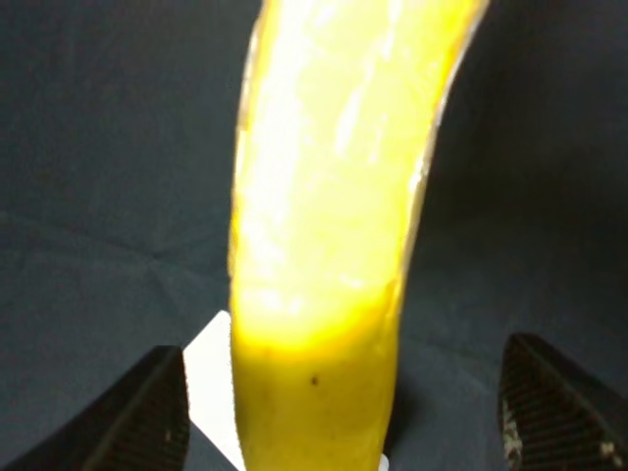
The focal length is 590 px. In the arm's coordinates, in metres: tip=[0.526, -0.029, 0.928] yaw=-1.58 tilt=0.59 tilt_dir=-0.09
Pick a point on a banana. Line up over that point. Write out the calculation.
Banana: at (324, 246)
Spot straight below the gripper: (336, 384)
Gap right in the picture ≈ -0.004 m
Gap up in the picture ≈ 0.023 m
Picture right, in the arm's axes = (cos(yaw), sin(yaw)) = (cos(-1.58), sin(-1.58)) = (-0.009, -1.000)
Picture up, in the arm's axes = (-sin(yaw), cos(yaw)) = (1.000, -0.009)
Move = gap right × picture right + gap up × picture up = -0.004 × (-0.009, -1.000) + 0.023 × (1.000, -0.009) = (0.023, 0.004) m
Target = tip + move = (0.526, -0.029) + (0.023, 0.004) = (0.549, -0.025) m
Distance to move = √(0.023² + 0.004²) = 0.023 m
Lined up already (within 0.02 m)? 0.023 ≥ 0.02, so no
